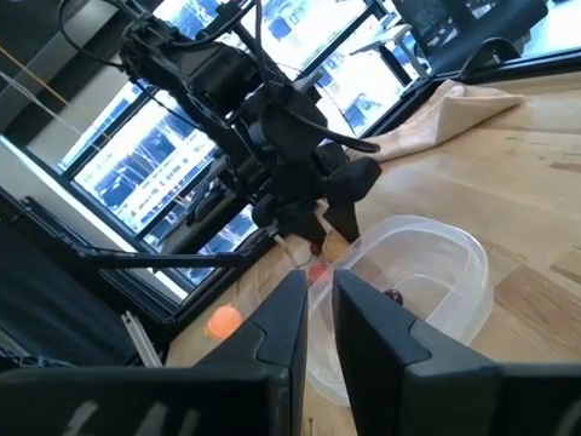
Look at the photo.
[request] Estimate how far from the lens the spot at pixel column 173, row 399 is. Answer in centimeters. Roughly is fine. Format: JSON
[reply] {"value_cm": 3}
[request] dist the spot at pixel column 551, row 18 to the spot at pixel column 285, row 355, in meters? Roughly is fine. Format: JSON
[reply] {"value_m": 2.46}
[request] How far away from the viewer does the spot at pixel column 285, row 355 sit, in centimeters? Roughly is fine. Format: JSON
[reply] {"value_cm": 6}
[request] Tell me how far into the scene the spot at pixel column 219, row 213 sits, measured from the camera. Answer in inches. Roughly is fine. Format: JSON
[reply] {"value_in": 44}
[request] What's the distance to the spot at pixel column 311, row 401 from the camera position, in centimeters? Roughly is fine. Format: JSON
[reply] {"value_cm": 37}
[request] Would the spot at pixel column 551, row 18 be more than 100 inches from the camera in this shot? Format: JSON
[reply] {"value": false}
